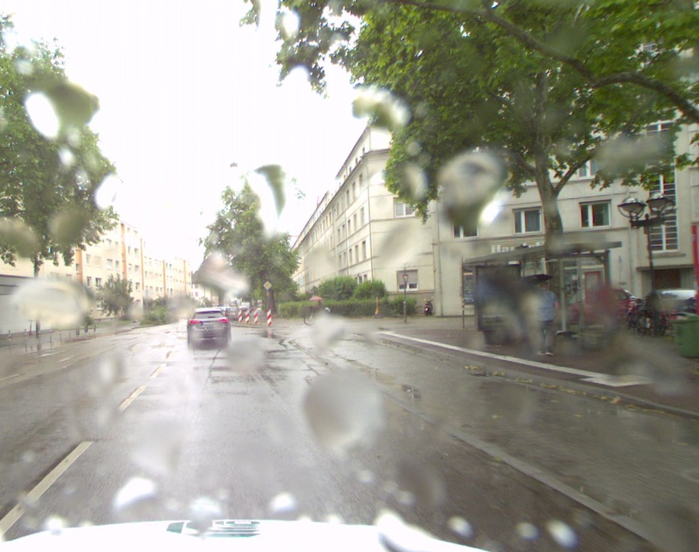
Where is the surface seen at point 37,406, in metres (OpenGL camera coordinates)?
(-4.99, -2.06, -8.22)

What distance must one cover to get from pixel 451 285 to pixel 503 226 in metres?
4.65

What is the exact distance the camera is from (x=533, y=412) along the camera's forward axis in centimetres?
866

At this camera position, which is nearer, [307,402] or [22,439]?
[22,439]

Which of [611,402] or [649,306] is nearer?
[611,402]

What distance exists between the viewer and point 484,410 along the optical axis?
873cm

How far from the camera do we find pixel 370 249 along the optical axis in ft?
168

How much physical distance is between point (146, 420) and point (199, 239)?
58.4m

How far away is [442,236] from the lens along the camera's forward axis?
131ft

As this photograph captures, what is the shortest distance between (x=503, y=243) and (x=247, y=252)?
30582 millimetres

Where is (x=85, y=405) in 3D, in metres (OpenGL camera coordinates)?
(-4.15, -2.02, -8.25)

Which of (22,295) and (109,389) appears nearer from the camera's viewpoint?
(109,389)

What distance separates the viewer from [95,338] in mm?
42644

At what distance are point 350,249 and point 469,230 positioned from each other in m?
17.5

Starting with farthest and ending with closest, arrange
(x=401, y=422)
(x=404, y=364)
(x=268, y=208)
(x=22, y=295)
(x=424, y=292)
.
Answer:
(x=268, y=208) > (x=424, y=292) > (x=22, y=295) > (x=404, y=364) > (x=401, y=422)

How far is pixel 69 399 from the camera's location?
357 inches

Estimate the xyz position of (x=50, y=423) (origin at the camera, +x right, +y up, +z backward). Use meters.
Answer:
(-4.01, -1.96, -6.92)

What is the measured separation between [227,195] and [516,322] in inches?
2025

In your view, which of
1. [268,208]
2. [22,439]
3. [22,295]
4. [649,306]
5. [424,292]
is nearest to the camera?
[22,439]

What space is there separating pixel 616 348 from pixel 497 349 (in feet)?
8.21

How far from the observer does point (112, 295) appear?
6469cm

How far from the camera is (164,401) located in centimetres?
892

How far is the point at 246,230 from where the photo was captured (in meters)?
61.3
